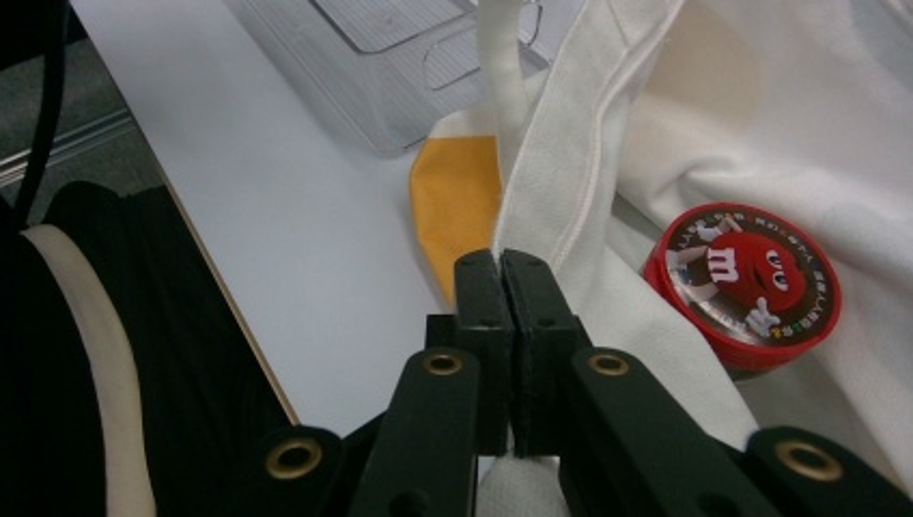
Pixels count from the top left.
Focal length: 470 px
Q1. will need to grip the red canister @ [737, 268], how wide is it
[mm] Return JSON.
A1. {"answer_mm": 63}

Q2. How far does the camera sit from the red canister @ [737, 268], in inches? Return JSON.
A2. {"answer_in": 6.7}

